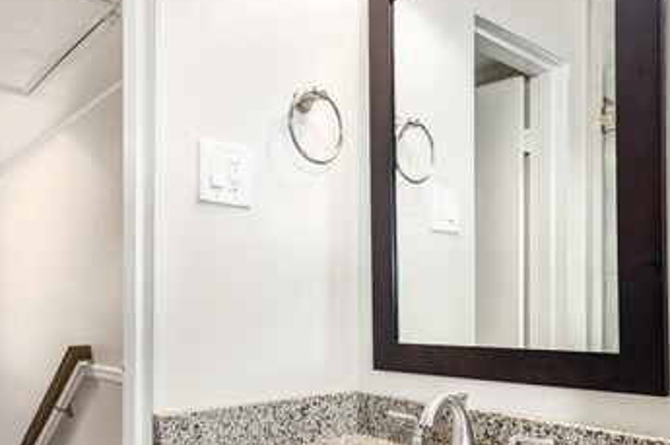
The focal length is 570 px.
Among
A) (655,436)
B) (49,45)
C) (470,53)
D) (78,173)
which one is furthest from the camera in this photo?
(78,173)

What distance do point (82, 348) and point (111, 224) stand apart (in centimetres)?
58

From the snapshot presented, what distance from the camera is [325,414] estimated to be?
4.09 feet

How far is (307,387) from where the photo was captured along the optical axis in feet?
4.11

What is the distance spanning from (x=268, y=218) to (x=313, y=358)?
33 cm

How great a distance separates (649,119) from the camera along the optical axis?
930 mm

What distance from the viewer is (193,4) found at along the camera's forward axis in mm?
1156

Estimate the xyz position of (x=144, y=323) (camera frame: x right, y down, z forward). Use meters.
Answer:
(-0.35, 0.19, 1.03)

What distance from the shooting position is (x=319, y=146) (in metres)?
1.35

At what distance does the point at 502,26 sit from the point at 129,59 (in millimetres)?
733

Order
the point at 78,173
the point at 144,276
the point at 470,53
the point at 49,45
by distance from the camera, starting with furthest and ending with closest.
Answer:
the point at 78,173
the point at 49,45
the point at 470,53
the point at 144,276

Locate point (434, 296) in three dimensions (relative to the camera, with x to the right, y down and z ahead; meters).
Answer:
(0.21, 0.16, 1.24)

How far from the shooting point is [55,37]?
2.11 meters

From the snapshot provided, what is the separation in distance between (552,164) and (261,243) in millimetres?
581

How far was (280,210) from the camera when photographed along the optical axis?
126 cm

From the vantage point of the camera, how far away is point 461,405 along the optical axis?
100 cm

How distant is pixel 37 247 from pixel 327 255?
2.36 meters

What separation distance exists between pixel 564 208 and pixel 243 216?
61cm

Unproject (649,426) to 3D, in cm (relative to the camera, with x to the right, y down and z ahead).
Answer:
(48, 32, 88)

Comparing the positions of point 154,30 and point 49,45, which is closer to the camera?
point 154,30

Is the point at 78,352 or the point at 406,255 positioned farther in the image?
the point at 78,352

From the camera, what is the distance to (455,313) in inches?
46.8
